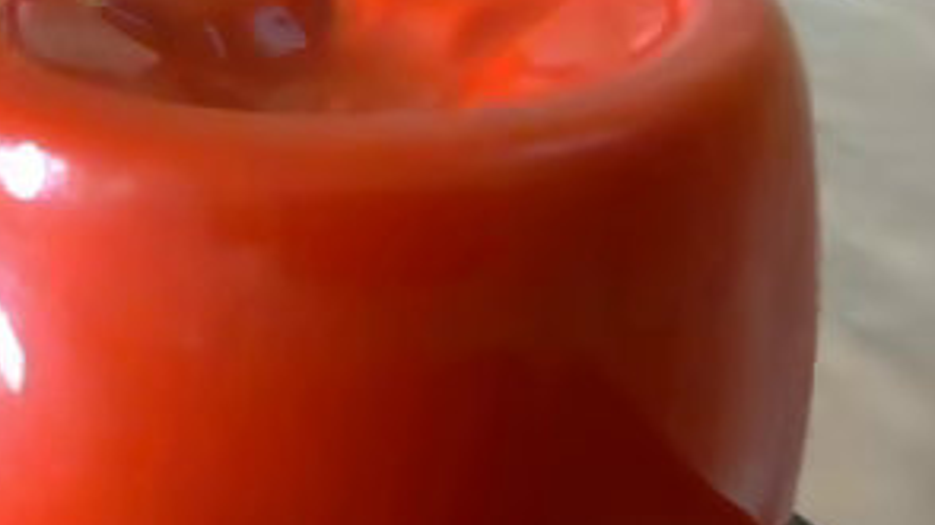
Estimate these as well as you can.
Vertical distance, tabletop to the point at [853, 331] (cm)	0
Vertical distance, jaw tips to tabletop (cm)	11
